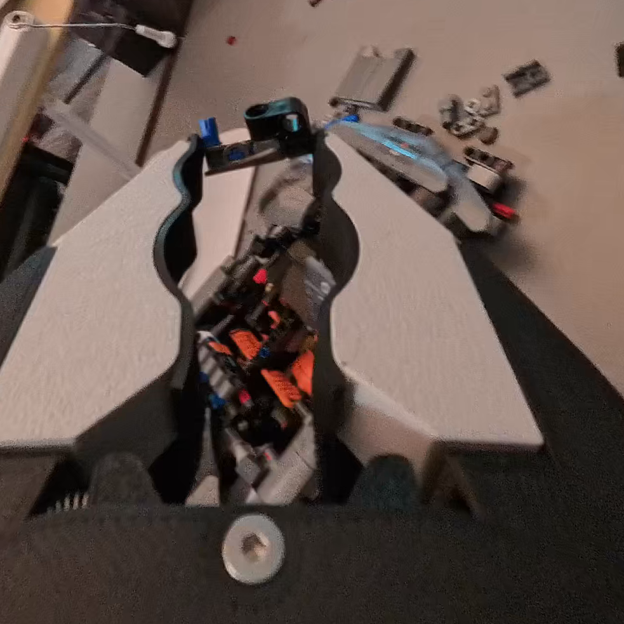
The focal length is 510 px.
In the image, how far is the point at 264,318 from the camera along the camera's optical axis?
0.27 m

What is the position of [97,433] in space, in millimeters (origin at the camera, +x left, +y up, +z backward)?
(27, -14, -66)

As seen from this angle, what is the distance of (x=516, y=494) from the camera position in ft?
0.22

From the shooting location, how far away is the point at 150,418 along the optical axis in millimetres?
72

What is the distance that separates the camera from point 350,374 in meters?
0.07

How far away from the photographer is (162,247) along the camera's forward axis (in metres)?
0.09

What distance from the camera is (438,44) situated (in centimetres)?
28.2

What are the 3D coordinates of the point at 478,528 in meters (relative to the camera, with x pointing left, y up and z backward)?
(-0.016, -0.020, -0.059)

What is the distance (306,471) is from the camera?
8.87 inches

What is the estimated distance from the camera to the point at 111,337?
0.08m

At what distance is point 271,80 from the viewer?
0.38 meters
